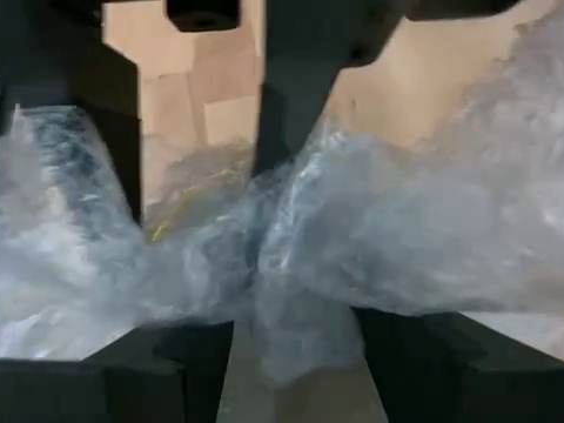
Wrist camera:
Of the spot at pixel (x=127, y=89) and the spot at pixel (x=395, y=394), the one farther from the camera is the spot at pixel (x=127, y=89).
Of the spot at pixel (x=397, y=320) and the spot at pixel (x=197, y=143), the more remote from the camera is the spot at pixel (x=197, y=143).
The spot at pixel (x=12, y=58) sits 8.8 cm from the camera.
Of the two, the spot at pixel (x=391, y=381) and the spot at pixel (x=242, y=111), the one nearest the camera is the spot at pixel (x=391, y=381).
